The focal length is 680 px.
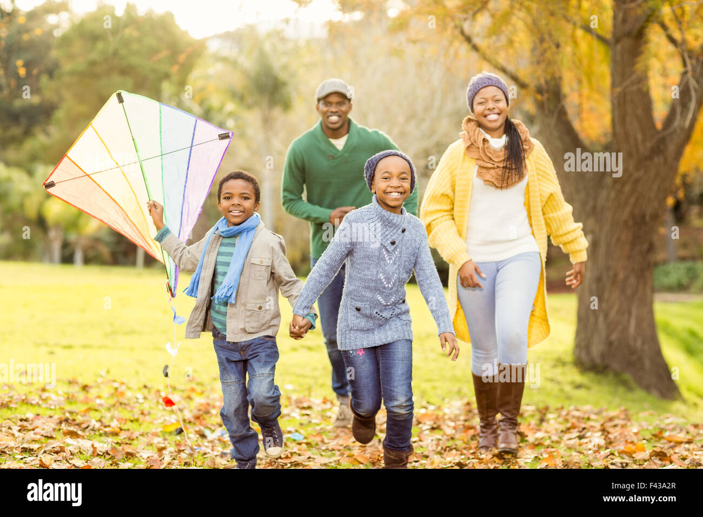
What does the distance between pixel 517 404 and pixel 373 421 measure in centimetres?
104

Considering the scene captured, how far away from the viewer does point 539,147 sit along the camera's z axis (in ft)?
14.6

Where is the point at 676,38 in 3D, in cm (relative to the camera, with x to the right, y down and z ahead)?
(405, -275, 852)

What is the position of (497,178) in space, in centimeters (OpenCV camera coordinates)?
(91, -50, 427)

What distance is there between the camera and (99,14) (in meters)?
32.2

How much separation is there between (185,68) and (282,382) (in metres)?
28.1

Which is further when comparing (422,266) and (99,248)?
(99,248)

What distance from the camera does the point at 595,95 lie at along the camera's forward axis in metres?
9.51

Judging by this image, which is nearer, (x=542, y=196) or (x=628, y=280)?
(x=542, y=196)

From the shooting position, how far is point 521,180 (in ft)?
14.2

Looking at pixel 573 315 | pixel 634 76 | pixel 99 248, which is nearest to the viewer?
pixel 634 76

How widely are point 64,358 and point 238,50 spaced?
56.9 ft

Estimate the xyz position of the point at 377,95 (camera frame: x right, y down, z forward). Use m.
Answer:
(0.78, -4.98, 20.83)

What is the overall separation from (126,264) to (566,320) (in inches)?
785

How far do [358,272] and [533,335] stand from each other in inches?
58.5

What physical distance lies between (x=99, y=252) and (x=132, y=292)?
14.1 m

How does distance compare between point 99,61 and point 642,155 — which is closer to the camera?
point 642,155

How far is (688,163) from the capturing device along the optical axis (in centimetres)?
1129

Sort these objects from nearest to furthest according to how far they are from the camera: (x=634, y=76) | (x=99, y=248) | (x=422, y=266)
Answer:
(x=422, y=266), (x=634, y=76), (x=99, y=248)

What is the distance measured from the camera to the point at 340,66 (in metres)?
20.8

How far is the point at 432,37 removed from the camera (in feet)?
25.9

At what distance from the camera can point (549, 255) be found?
1077 inches

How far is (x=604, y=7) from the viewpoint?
8.34 meters
